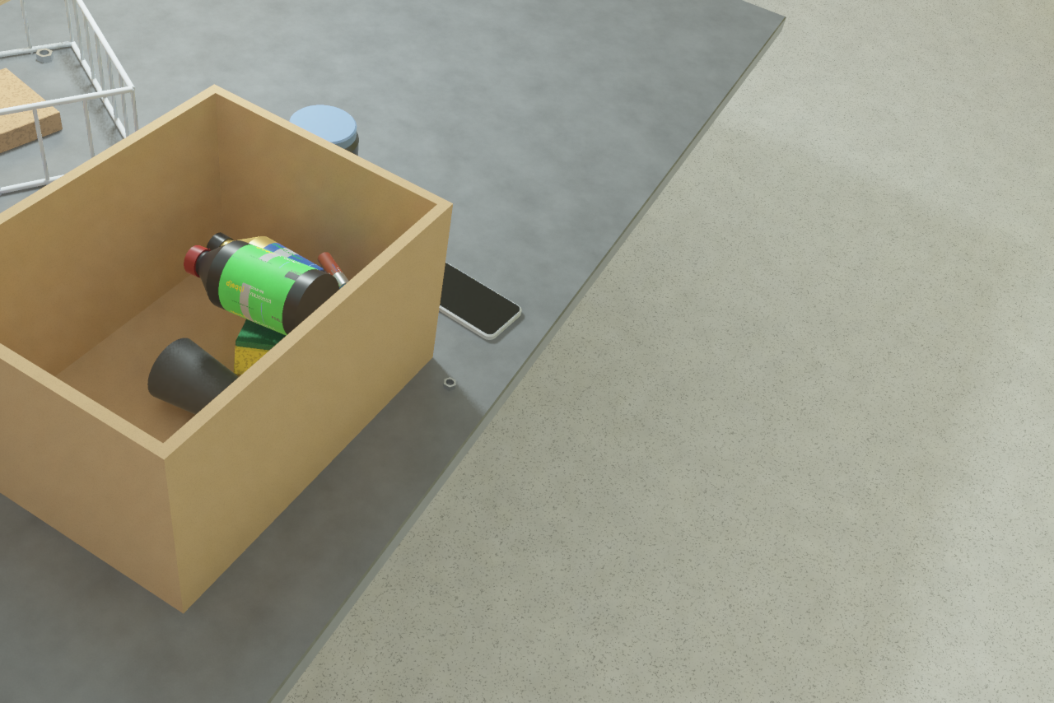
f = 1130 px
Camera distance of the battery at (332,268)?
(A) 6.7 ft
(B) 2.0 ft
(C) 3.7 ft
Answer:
(C) 3.7 ft
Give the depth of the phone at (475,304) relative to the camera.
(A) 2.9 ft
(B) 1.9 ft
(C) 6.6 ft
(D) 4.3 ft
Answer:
(D) 4.3 ft
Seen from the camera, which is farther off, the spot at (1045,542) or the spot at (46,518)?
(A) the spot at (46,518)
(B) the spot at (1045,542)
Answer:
(B) the spot at (1045,542)
